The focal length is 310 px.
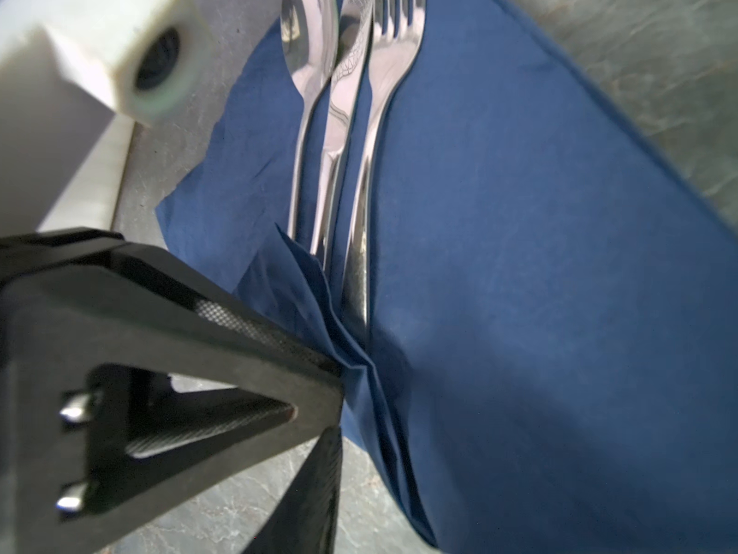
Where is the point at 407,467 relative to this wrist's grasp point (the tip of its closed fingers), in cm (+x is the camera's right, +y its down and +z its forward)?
(0.7, 1.2, 0.9)

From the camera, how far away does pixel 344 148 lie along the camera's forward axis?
0.403 feet

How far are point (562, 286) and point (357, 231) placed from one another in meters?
0.069

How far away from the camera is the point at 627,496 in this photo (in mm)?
72

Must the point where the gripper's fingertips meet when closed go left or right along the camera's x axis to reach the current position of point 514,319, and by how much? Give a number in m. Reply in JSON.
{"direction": "right", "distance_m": 0.036}

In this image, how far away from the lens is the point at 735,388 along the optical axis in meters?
0.061

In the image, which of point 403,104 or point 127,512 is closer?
point 127,512

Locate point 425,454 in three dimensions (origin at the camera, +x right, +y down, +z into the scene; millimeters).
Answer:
(18, 53, 101)

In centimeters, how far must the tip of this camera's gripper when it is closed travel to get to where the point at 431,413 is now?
1.7

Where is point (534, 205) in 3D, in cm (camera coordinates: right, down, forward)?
(4.6, -1.9, 8.3)

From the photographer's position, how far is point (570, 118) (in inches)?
3.07

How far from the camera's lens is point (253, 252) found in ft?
0.521

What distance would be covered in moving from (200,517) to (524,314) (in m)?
0.214

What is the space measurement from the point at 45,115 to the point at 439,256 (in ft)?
0.345

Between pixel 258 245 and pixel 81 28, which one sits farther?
pixel 258 245

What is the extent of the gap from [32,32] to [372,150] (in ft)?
0.273

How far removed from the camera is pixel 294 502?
71 millimetres

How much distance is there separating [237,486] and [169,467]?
3.76 inches

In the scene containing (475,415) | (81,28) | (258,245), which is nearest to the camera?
(81,28)

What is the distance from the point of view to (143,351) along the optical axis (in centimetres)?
7.7

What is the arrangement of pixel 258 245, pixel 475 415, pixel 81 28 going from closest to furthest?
pixel 81 28 < pixel 475 415 < pixel 258 245

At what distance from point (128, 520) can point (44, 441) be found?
0.029m

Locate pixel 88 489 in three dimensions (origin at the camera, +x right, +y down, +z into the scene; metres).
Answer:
(-0.069, 0.049, 0.084)

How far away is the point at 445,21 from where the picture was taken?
99 millimetres

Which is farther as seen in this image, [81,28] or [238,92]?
[238,92]

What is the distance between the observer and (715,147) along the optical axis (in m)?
0.063

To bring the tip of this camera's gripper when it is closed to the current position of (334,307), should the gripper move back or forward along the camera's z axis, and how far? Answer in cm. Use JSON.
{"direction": "forward", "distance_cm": 2.8}
